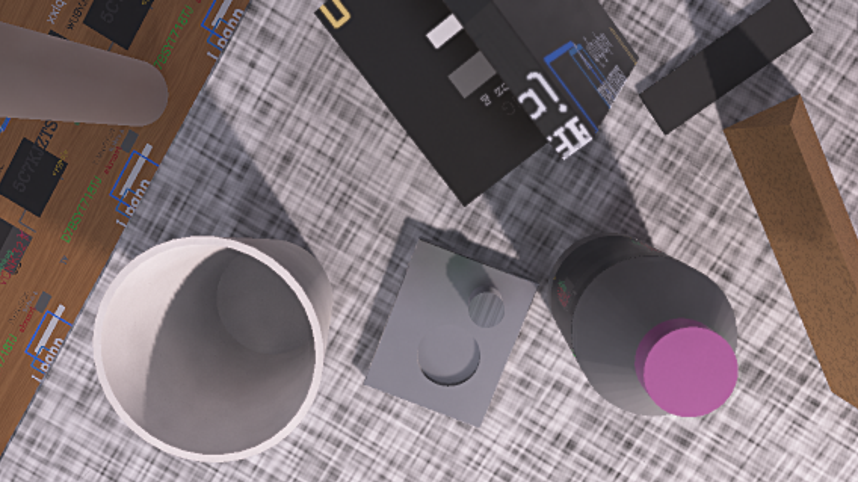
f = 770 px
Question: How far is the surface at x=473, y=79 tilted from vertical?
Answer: 90 degrees

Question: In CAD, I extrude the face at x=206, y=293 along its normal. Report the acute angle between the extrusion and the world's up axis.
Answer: 82 degrees

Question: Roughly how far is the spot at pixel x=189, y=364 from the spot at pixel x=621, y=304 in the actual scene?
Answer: 19 cm

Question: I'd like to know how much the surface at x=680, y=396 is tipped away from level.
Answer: 0 degrees

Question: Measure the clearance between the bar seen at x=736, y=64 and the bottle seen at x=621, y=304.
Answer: 5 cm

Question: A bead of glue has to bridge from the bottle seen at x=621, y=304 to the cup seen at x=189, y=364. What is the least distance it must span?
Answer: 10 cm

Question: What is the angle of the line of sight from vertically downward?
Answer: 7 degrees

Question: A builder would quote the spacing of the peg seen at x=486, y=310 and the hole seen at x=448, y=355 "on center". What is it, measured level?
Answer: 3 cm

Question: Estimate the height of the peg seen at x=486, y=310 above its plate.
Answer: 2 cm

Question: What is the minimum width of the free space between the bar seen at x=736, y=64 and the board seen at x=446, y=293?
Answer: 9 cm

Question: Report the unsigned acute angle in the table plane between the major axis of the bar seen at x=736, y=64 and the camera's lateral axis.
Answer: 36 degrees

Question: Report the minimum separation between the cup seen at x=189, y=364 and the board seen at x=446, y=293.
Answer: 3 cm

